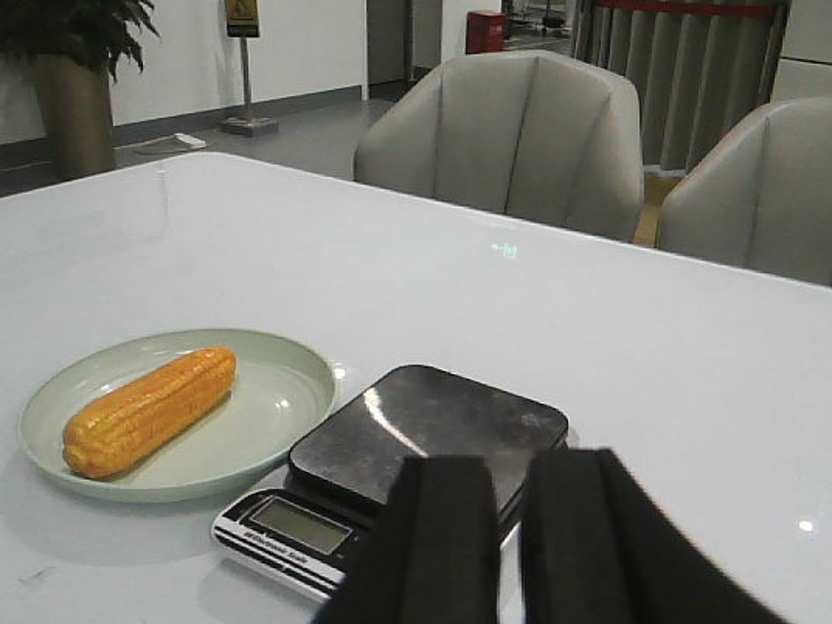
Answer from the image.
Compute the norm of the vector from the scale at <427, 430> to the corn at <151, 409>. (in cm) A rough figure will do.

17 cm.

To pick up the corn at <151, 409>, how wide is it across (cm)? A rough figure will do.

5 cm.

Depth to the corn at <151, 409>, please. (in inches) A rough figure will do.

19 in.

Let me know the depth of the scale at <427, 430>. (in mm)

482 mm.

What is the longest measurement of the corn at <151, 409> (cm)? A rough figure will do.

12 cm.

